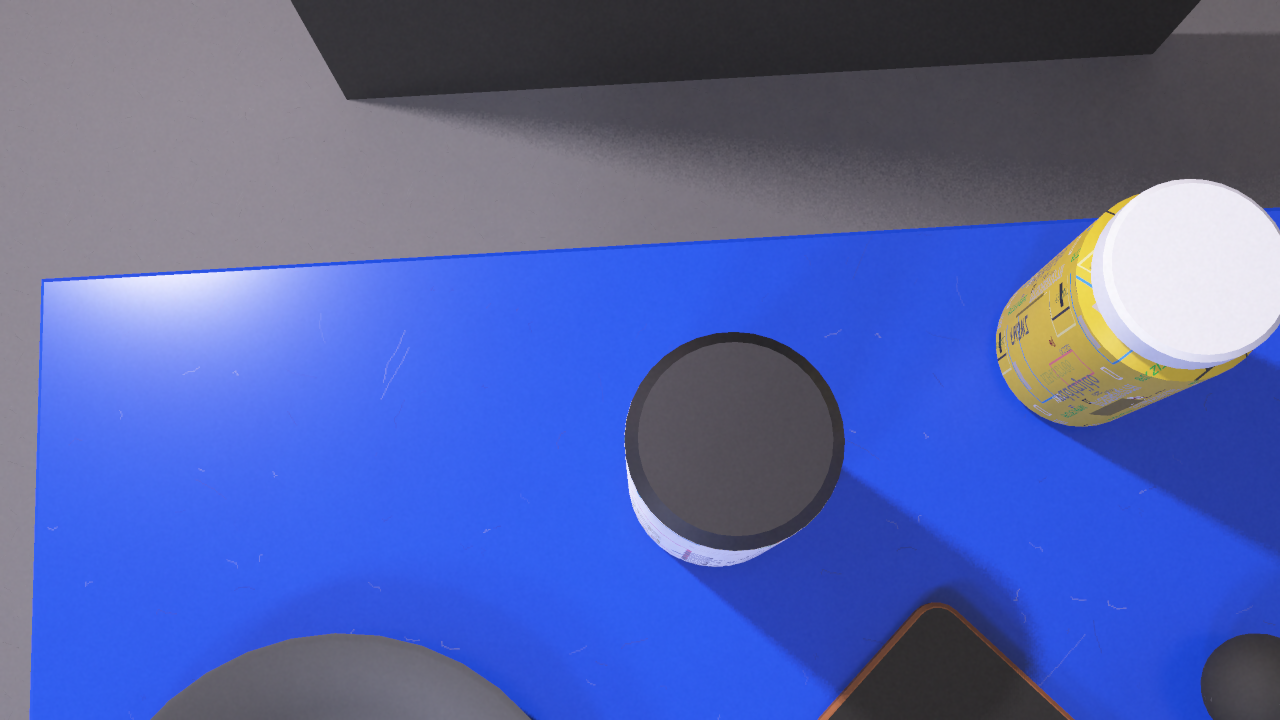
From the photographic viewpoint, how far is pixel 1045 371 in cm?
47.6

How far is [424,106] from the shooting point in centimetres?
122.3

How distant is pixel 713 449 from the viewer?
0.397 meters

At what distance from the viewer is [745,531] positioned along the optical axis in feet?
1.288

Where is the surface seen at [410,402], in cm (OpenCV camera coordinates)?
(-9.0, 1.7, 52.4)

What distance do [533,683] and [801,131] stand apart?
80.8cm

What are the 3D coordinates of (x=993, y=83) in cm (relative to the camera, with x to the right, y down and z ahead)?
(32.3, -25.2, 122.6)

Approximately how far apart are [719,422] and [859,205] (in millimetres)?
838

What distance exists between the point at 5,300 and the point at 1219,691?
106.1 centimetres

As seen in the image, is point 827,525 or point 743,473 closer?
point 743,473

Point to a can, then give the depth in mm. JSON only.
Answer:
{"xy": [731, 447], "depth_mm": 397}

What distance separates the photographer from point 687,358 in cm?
40.2

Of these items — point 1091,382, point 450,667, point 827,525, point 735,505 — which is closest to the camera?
point 735,505

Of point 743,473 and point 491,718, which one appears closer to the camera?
point 743,473

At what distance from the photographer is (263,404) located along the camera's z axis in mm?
524

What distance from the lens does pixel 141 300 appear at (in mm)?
532

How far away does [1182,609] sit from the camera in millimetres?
508

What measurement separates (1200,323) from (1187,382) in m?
0.027
